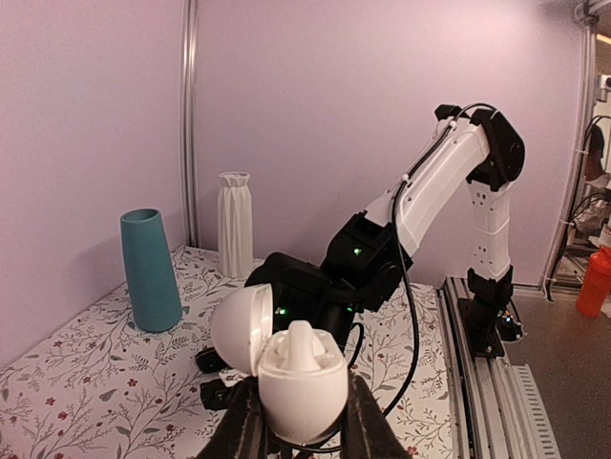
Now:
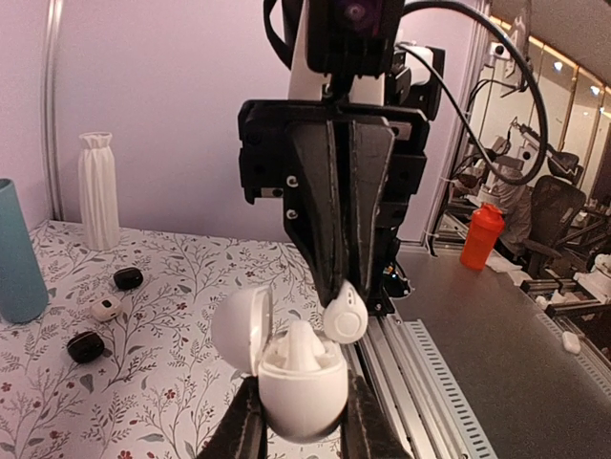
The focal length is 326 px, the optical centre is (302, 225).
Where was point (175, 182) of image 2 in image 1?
[307, 220]
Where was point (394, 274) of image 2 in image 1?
[509, 318]
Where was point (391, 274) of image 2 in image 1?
[506, 318]
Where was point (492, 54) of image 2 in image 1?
[603, 87]
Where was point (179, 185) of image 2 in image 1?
[310, 223]
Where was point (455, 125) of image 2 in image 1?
[573, 166]
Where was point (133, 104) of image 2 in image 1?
[267, 147]
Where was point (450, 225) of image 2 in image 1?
[569, 268]
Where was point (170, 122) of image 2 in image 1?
[303, 165]
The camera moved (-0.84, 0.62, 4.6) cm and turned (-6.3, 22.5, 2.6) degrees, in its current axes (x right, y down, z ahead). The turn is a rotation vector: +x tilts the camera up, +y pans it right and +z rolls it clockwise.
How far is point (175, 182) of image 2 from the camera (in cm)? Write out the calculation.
Same point in image 1: (307, 220)
Lens distortion: too large to triangulate
Estimated depth ≈ 73.4 cm
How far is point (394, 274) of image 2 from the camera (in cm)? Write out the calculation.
Same point in image 1: (509, 318)
Lens distortion: too large to triangulate
Estimated depth ≈ 68.4 cm
